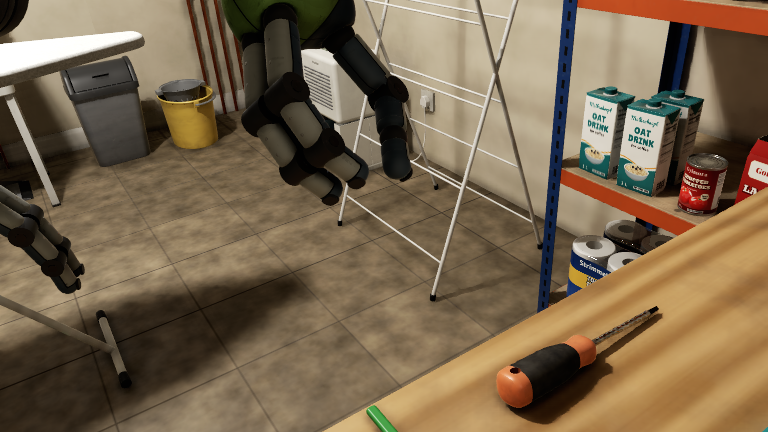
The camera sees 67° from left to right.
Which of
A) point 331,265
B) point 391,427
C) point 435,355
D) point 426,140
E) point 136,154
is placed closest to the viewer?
point 391,427

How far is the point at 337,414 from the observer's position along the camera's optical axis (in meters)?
1.489

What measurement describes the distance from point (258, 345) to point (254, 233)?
2.175 ft

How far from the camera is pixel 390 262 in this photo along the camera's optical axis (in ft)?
6.779

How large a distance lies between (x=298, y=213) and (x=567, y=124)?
3.634 feet

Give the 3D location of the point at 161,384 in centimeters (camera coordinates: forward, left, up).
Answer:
(162.1, 61.6, -46.6)

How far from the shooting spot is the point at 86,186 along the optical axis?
278.2 centimetres

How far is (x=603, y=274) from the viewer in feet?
4.865

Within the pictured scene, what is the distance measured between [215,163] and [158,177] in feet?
0.906

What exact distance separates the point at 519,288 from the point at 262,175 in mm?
1401

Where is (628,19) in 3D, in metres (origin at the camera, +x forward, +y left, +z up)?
(1.683, -0.703, 0.565)

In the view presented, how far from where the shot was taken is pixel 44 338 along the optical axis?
1825 mm

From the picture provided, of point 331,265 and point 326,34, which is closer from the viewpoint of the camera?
point 326,34

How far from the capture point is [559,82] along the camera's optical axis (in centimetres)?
136.4

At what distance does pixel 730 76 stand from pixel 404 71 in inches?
59.06

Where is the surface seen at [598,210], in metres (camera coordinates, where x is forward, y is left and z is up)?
(2.009, -0.736, 0.019)

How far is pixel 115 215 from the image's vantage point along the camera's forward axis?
2.507 metres

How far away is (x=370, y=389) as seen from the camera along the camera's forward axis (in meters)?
1.556

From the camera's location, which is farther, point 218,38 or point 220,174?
point 218,38

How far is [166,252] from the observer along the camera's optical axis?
2.220 metres

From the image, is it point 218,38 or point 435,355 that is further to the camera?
point 218,38

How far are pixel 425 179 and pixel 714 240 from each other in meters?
1.952

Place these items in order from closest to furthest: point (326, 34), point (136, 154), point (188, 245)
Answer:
1. point (326, 34)
2. point (188, 245)
3. point (136, 154)
